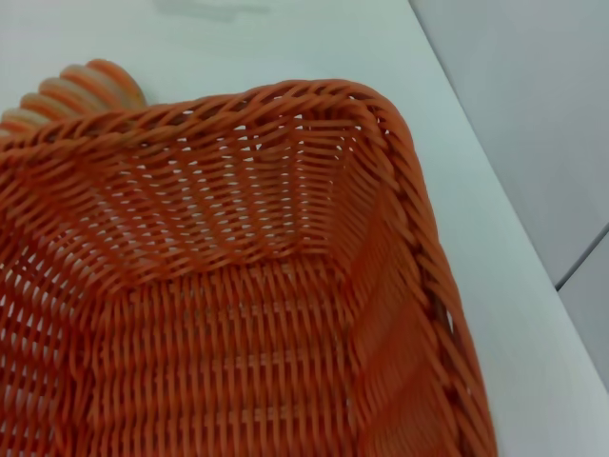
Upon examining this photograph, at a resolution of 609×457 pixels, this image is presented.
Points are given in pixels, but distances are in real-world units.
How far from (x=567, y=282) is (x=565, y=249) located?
0.061 feet

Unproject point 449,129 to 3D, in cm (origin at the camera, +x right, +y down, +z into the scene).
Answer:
(10.0, -7.2, 41.7)

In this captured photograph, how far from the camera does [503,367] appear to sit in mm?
312

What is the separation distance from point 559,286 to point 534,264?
0.020 m

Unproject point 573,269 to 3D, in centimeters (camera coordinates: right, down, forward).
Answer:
(14.7, 2.2, 32.5)

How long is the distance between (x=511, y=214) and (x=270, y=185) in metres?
0.176

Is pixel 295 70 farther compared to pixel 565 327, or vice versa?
pixel 295 70

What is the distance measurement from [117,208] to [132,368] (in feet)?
0.274

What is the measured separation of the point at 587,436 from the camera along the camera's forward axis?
0.960ft

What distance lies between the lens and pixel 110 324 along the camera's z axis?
1.022 feet

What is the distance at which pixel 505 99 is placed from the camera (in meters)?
0.375

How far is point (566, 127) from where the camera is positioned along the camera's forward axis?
1.040 feet

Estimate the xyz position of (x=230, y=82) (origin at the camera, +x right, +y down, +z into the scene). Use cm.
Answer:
(-5.9, -10.9, 42.8)

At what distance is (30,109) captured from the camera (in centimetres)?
31.7

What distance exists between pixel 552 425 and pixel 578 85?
17.6 centimetres

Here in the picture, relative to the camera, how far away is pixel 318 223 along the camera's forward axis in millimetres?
310

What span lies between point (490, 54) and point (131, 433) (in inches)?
12.50

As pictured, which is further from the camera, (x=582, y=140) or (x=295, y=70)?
(x=295, y=70)

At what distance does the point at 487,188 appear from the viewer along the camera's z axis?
387 millimetres

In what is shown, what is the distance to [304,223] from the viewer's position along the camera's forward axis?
0.312 meters
